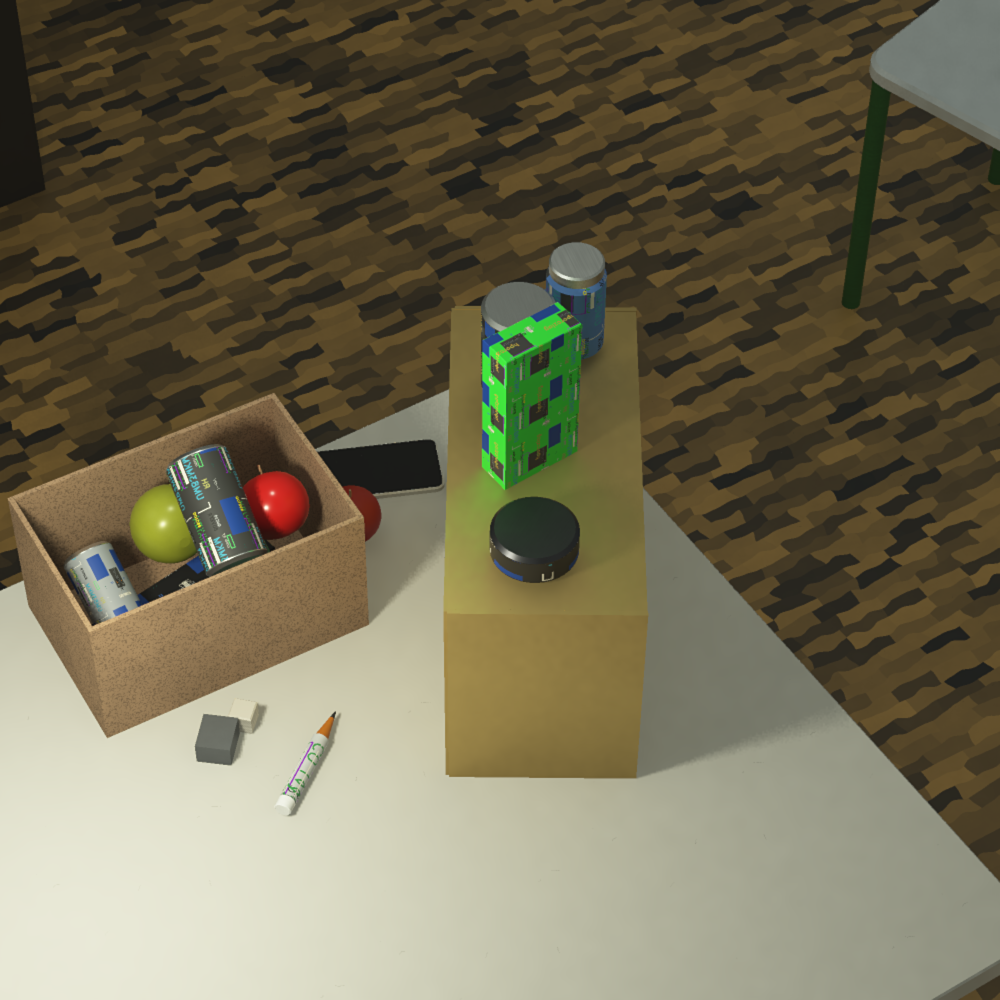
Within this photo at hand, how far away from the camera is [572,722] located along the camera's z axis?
2650mm

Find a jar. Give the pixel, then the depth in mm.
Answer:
(580, 289), 2675 mm

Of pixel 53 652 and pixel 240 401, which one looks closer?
pixel 53 652

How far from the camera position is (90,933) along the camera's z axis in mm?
2592

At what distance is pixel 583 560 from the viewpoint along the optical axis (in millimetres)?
2572

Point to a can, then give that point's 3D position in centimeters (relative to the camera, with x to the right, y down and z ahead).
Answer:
(534, 539), at (3.2, 3.7, 254.3)

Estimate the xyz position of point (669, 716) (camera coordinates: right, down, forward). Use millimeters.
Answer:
(173, 221, 2770)

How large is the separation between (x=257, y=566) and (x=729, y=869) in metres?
0.551

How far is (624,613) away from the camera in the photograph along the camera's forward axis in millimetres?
2528

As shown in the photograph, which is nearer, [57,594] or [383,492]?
[57,594]

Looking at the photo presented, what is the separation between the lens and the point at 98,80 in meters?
4.435

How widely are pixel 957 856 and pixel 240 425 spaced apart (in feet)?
2.805

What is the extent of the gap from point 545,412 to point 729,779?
1.405ft

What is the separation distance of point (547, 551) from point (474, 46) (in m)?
2.125

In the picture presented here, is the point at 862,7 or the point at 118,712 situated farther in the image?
the point at 862,7

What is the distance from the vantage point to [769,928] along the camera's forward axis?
2.601 metres

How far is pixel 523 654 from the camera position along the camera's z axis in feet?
8.436

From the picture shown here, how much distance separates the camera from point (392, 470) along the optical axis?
2.984m

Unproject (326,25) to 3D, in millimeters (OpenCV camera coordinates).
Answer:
(-290, -793, 4535)
